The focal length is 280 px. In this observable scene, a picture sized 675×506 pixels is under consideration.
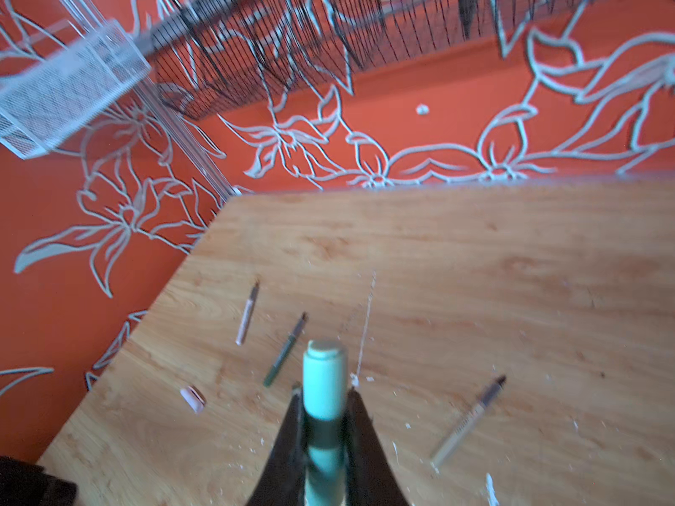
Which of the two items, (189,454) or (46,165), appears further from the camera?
(46,165)

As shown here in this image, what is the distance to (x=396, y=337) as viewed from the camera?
412 millimetres

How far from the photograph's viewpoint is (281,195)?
2.471 feet

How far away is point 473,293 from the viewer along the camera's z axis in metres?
0.409

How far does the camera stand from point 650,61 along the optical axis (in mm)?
348

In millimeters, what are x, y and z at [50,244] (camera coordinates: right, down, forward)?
(-582, -17, 549)

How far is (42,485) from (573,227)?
58.2 centimetres

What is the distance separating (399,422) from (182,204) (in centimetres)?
74.5

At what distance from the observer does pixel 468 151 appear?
51.5cm

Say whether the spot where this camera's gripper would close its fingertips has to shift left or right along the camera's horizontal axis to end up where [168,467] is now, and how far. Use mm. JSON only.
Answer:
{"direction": "left", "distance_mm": 248}

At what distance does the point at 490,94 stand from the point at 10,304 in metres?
0.903

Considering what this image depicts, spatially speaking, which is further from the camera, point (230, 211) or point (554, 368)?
point (230, 211)

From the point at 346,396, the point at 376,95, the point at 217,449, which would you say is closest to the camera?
the point at 346,396

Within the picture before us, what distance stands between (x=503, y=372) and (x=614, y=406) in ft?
0.301

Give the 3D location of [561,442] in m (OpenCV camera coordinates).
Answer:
(0.218, 0.173, 0.290)

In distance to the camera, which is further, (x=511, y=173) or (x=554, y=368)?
(x=511, y=173)

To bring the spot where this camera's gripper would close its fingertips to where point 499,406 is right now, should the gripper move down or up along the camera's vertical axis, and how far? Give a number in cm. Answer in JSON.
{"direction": "down", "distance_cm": 11.0}

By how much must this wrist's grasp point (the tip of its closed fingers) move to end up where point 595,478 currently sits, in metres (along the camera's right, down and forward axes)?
(0.236, 0.142, 0.174)

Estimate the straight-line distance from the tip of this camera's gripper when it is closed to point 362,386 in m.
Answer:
0.319

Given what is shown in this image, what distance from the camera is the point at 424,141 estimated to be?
530 millimetres

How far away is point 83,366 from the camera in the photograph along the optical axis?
0.610m

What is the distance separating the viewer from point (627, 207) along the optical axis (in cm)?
40.0

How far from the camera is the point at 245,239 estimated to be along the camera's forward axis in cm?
70.0

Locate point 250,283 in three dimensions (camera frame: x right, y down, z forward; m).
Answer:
(-0.185, 0.059, 0.595)

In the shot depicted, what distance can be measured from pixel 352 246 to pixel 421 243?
0.129 metres

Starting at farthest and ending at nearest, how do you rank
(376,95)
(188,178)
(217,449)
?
(188,178), (376,95), (217,449)

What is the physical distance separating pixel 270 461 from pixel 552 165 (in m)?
0.586
